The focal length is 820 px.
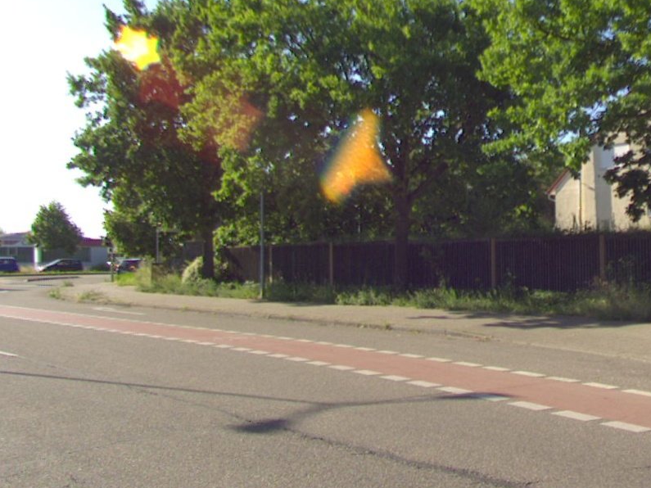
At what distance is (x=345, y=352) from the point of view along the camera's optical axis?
14.2 meters

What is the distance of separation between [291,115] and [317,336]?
840 centimetres

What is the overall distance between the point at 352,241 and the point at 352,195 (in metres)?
5.44

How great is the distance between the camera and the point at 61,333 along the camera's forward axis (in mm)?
19124

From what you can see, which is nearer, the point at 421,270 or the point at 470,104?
the point at 470,104

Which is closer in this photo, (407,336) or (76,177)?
(407,336)

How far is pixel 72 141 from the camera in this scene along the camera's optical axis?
33.9m

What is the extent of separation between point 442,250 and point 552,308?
557cm

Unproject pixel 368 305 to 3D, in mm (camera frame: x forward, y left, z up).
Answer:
(25518, -1380, -1837)

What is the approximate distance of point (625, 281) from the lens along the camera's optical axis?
20983mm

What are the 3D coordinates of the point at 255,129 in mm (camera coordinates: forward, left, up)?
(23443, 1878, 3108)

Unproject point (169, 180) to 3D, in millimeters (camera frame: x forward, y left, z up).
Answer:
(33847, 6051, 2439)

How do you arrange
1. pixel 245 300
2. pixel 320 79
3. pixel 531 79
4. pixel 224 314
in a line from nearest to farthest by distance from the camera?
pixel 531 79 → pixel 320 79 → pixel 224 314 → pixel 245 300

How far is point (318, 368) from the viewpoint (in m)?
12.0

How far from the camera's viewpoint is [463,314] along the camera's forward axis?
69.3ft

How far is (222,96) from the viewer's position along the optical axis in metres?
25.0

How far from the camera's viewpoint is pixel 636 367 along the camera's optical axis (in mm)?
11585

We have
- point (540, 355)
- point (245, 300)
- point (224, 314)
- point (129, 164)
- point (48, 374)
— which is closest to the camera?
point (48, 374)

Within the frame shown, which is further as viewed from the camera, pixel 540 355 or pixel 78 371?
pixel 540 355

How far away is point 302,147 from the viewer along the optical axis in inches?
961

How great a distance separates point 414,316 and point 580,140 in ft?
22.4

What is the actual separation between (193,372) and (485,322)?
903cm

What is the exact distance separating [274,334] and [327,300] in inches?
380
